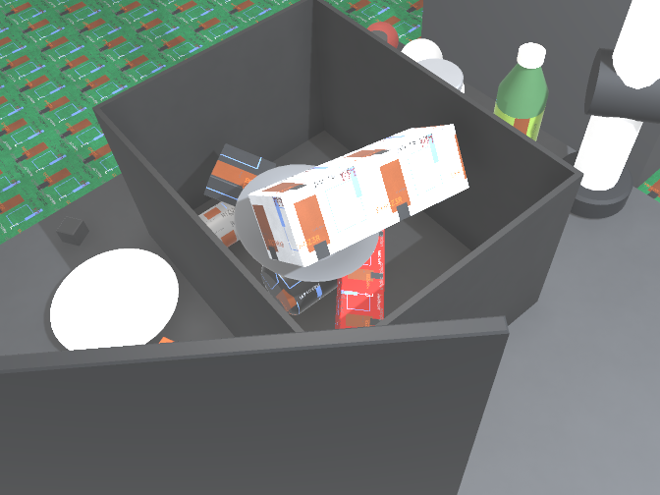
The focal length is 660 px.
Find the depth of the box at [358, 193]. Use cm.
61.5 cm.
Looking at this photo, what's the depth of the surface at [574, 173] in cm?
60.5 cm.
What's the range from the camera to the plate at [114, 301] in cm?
81.0 cm.
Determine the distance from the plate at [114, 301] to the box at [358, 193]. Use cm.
36.9 cm.
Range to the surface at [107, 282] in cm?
82.7 cm.
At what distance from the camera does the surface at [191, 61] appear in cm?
73.7 cm.
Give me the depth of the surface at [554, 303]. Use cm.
77.6 cm.
